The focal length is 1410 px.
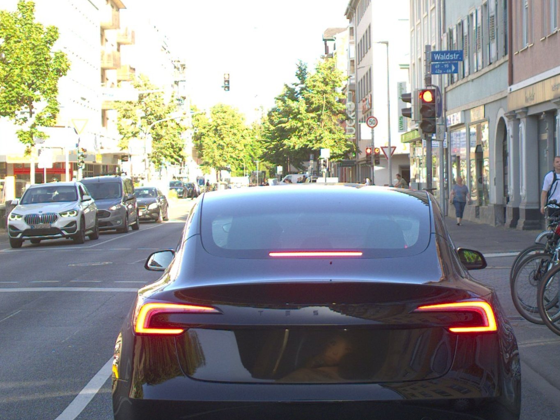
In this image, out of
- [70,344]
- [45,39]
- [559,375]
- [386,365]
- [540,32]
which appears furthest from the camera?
[45,39]

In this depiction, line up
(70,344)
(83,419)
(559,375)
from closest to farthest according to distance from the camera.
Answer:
(83,419)
(559,375)
(70,344)

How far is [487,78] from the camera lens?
4666 cm

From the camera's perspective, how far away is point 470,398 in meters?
5.74

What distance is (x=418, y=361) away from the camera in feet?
18.6

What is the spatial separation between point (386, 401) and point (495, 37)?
40.2 meters

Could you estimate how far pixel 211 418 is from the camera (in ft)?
18.8

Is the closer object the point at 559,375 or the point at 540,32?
the point at 559,375

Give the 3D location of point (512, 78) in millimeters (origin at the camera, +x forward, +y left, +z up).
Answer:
(41631, -6895, 3893)

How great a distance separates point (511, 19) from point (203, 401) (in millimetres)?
37373

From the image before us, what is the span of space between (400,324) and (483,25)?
141ft

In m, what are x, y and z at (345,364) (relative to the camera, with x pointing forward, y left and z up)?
(5.70, -0.27, -0.62)

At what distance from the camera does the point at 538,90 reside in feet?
121

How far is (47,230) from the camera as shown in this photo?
34304mm

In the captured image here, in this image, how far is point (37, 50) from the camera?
44.8m

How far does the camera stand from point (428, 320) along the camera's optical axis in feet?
18.6

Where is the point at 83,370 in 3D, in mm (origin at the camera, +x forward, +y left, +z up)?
(11132, 1543, -1251)

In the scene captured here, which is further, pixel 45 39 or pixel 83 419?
pixel 45 39

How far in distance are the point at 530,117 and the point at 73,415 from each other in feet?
102

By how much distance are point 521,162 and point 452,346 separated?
33931 mm

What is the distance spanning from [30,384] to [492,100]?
36.7 metres

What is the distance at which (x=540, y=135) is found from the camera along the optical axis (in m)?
37.1

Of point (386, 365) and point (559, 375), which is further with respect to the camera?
point (559, 375)
